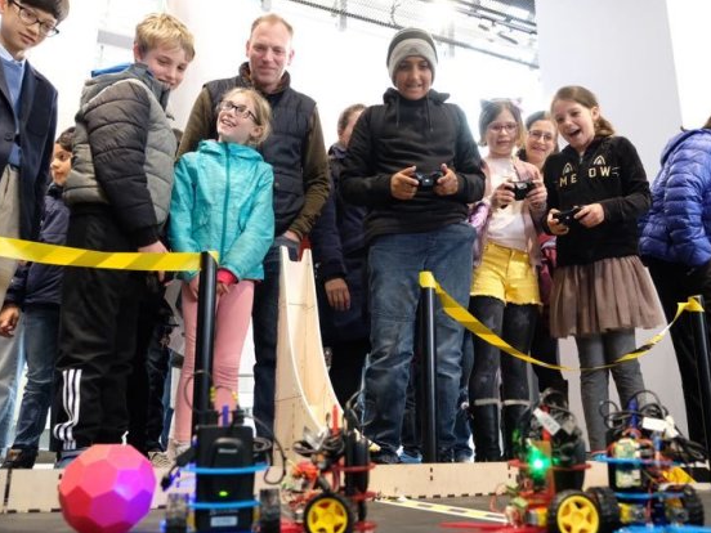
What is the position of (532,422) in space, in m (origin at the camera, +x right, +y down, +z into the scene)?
(0.30, 0.26, 1.14)

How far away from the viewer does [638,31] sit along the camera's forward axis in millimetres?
3826

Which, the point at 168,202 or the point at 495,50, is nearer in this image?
the point at 168,202

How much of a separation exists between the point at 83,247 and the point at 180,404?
54cm

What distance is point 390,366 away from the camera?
6.88 feet

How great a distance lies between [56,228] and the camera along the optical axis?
8.92ft

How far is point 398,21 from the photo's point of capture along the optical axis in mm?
7778

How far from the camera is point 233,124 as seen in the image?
221cm

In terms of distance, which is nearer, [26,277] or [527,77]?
[26,277]

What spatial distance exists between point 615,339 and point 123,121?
181 centimetres

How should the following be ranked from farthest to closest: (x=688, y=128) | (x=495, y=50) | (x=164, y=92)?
(x=495, y=50) > (x=688, y=128) > (x=164, y=92)

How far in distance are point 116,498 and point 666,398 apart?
291 cm

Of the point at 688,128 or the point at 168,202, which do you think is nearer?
the point at 168,202

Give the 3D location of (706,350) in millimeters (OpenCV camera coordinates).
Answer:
(1245, 299, 2415)

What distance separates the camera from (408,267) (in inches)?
87.7

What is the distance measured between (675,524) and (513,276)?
1495 mm

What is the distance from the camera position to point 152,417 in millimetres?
2494

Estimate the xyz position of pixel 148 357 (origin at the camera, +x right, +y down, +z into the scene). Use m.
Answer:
(-0.74, 0.33, 2.47)

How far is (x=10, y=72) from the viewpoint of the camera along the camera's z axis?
204 cm

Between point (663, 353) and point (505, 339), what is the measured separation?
4.23 feet

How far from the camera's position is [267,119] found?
7.50 ft

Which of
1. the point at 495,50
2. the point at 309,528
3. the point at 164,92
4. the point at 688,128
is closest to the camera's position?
the point at 309,528

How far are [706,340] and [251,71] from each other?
190 cm
